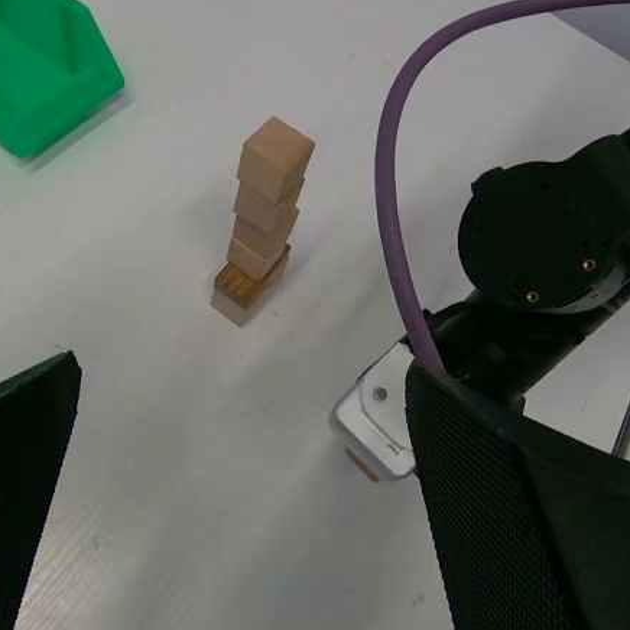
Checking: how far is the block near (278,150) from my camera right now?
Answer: 307 millimetres
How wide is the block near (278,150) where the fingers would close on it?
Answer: 38 millimetres
